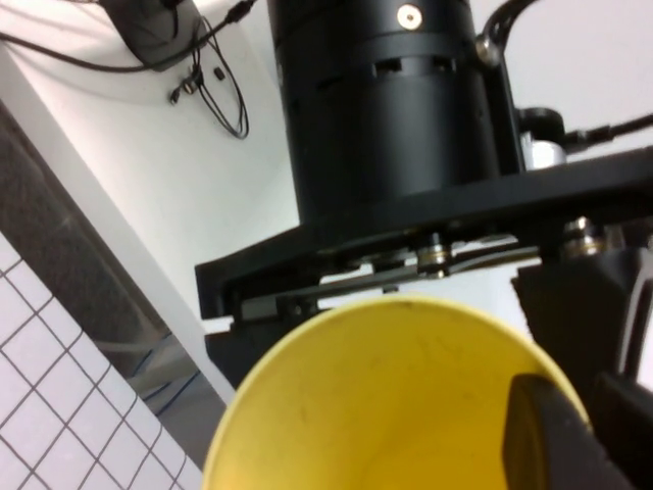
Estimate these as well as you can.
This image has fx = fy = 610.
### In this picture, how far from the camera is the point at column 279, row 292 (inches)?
6.8 inches

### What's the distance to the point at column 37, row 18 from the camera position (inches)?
19.3 inches

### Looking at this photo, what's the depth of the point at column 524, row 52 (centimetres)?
80.0 centimetres

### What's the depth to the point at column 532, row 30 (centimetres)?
78.7 centimetres

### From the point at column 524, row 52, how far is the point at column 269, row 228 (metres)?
0.399 metres

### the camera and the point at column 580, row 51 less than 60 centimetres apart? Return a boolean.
false

